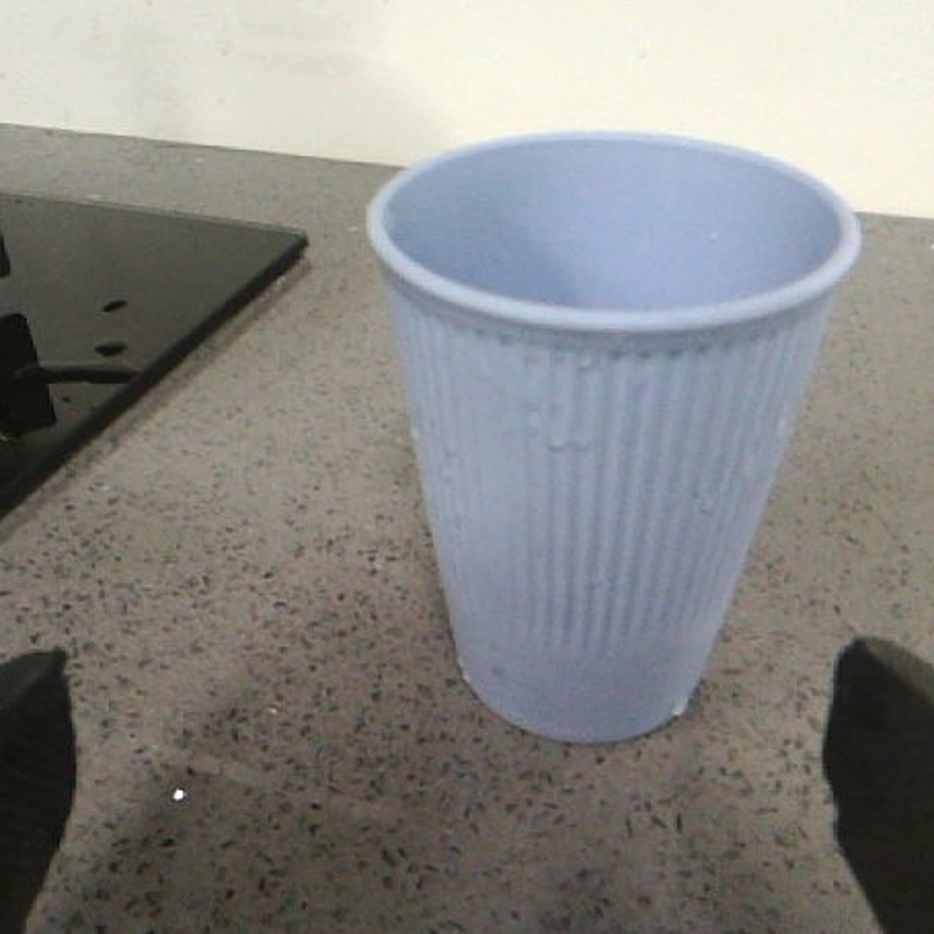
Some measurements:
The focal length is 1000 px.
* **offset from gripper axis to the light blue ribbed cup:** Right 2cm; up 2cm
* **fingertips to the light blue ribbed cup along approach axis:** 5cm
